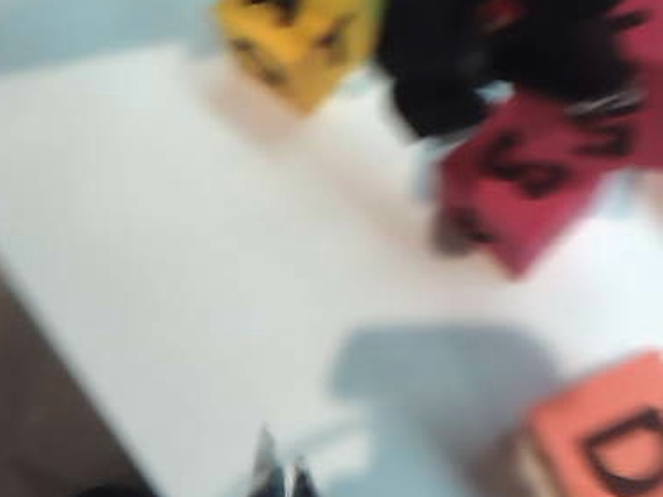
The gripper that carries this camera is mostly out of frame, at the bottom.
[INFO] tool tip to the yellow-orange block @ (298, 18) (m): 0.276
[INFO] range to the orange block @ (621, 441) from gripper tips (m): 0.207
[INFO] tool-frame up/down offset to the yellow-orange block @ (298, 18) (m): down 0.043
